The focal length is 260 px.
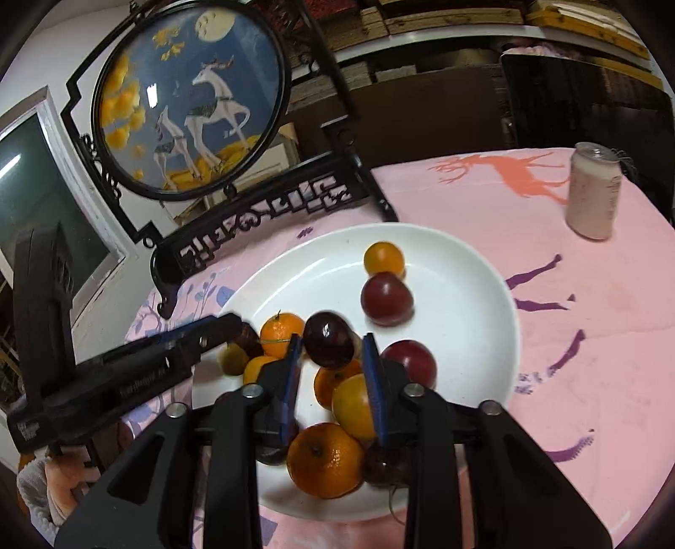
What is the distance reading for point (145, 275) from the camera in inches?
40.97

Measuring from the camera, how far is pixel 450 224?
268 millimetres

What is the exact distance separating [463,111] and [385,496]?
3.382 feet

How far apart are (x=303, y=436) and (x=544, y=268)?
0.231 meters

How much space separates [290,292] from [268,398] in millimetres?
192

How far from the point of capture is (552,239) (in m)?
0.191

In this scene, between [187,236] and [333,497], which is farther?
[187,236]

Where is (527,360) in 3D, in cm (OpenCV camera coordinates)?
(13.3, 5.8, 13.5)

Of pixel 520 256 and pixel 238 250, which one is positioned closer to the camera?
pixel 520 256

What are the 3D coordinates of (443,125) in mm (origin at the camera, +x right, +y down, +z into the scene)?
(400, -552, 774)

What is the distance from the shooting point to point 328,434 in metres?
0.120

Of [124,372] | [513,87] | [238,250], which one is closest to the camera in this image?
[124,372]

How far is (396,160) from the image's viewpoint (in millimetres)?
931

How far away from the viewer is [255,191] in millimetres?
338

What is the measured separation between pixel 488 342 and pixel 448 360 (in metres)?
0.031

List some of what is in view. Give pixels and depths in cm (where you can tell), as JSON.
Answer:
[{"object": "small orange fruit", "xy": [384, 259], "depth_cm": 21.4}, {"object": "dark plum", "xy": [329, 340], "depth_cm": 12.4}, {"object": "table", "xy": [591, 338]}, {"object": "yellow fruit", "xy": [352, 407], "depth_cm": 11.4}, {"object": "red plum", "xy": [386, 299], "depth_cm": 18.1}]

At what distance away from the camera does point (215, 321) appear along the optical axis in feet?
0.507

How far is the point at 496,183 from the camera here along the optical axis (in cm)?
29.2
